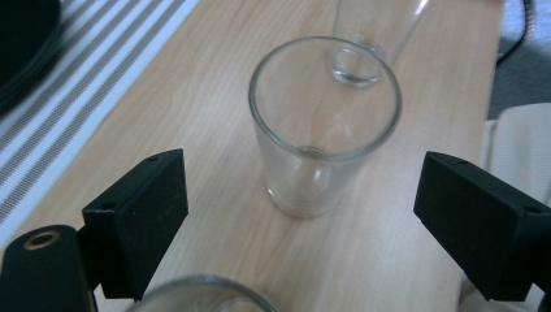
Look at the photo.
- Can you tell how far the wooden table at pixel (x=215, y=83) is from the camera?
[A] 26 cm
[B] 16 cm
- A
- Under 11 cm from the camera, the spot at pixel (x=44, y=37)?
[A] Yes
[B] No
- B
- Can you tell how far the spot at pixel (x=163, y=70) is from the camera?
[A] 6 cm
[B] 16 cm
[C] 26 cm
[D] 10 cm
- C
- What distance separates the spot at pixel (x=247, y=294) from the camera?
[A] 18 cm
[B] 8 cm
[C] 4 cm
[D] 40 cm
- A
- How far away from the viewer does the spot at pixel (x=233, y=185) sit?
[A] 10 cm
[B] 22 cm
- B
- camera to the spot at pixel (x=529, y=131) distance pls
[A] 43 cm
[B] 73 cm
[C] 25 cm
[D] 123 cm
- C
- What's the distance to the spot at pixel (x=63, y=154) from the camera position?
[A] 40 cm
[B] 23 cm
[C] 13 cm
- B
